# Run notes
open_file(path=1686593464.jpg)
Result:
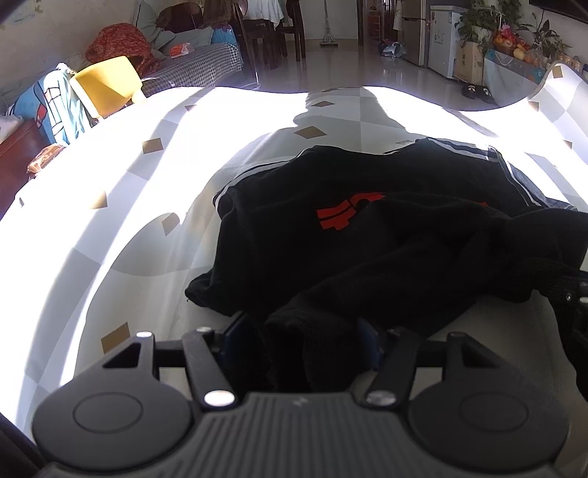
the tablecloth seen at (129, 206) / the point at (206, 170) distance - 14.4 centimeters.
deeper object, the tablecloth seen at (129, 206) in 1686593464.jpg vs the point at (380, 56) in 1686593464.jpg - The point at (380, 56) in 1686593464.jpg.
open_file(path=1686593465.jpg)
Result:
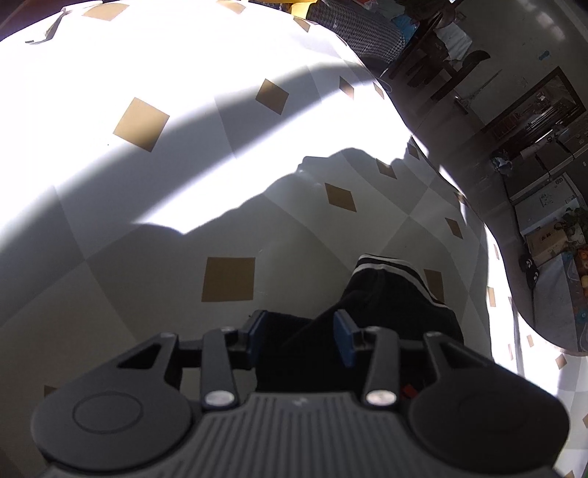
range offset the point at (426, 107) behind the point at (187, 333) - 186.1 centimeters.
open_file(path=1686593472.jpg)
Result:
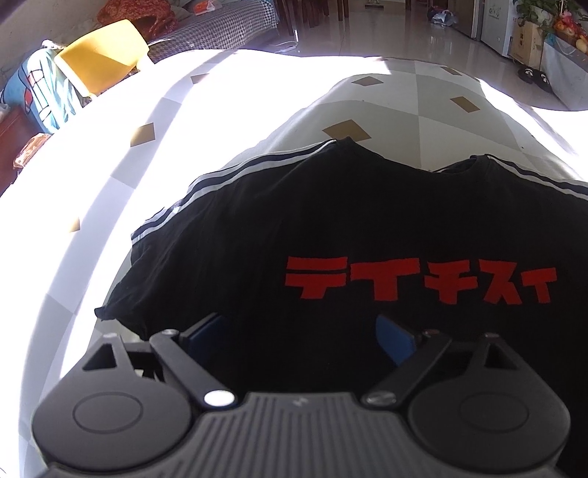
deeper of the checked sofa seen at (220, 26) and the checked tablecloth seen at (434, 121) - The checked sofa.
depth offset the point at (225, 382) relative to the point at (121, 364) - 8.6 centimeters.
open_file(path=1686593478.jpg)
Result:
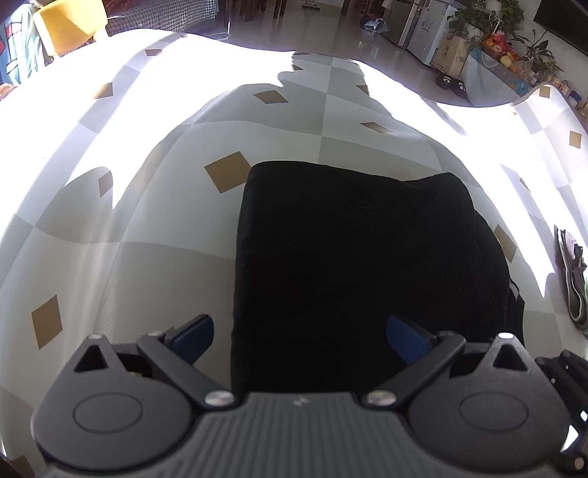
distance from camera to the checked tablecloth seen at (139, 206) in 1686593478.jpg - 23.0 centimeters.
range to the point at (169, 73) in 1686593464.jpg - 91.4 centimeters.
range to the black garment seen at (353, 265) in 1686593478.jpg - 18.5 centimeters.
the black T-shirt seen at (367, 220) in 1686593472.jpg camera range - 19.4 centimeters.
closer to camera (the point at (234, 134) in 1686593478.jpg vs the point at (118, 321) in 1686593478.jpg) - The point at (118, 321) in 1686593478.jpg.
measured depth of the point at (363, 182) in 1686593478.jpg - 22.1 centimeters.
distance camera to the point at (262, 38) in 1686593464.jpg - 190.2 centimeters.
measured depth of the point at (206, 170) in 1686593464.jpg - 42.5 centimeters.
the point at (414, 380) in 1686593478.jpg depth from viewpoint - 6.7 centimeters.
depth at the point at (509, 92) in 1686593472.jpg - 105.9 centimeters.
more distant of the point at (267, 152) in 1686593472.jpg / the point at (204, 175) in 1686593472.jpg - The point at (267, 152) in 1686593472.jpg.
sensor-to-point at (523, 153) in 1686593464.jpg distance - 37.1 centimeters.
